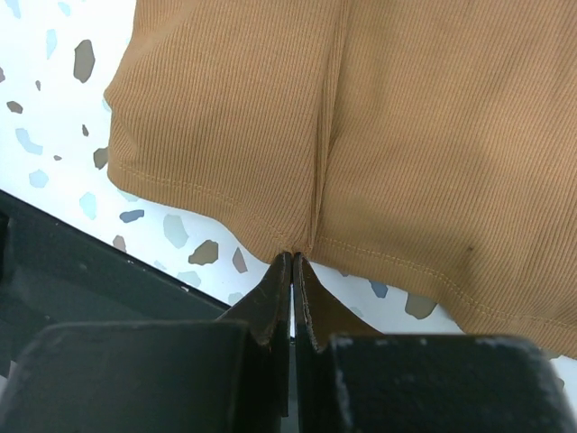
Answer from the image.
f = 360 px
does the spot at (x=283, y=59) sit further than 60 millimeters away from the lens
yes
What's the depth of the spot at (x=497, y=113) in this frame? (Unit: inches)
5.5 inches
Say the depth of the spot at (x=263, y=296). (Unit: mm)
97 millimeters
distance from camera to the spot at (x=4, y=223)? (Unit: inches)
8.2 inches
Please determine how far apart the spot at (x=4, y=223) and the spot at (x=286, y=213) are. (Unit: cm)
17.7 centimeters
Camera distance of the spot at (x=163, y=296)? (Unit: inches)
7.8 inches
